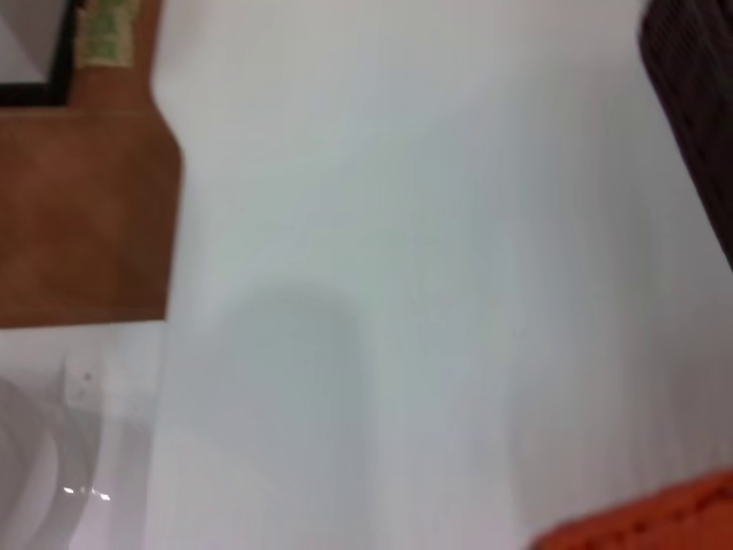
1. depth from camera for point column 501, row 25
Roughly is fine.
423 mm.
2. Distance of point column 459, row 481 from camera < 180 mm? True or false?
False.
3. I want to know how far point column 574, row 384 is from the camera. Roughly is fine.
341 mm.
4. Which is farther from the spot the photo was taken from, point column 302, row 481 or point column 493, row 215?
Point column 493, row 215.
5. Depth estimate for point column 451, row 487, please. Roughly is fine.
323 mm.
6. Give me the depth of point column 631, row 452. Roughly is fine.
329 mm.
